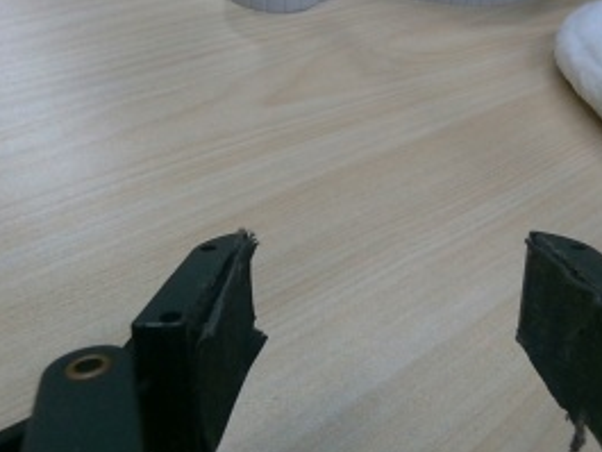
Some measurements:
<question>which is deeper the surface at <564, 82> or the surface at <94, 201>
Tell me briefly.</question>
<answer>Farther: the surface at <564, 82></answer>
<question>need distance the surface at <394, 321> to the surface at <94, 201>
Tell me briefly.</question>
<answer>About 11.3 cm apart.</answer>
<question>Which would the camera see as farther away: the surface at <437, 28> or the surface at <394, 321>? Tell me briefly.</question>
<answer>The surface at <437, 28> is further.</answer>
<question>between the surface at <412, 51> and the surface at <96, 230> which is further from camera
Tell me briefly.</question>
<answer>I think the surface at <412, 51>.</answer>
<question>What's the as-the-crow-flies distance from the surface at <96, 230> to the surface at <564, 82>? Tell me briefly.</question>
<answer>The distance is about 24.2 cm.</answer>
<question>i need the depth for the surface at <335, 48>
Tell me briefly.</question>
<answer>Around 26.5 cm.</answer>
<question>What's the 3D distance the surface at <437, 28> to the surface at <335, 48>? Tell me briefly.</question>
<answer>About 7.2 cm, straight-line.</answer>
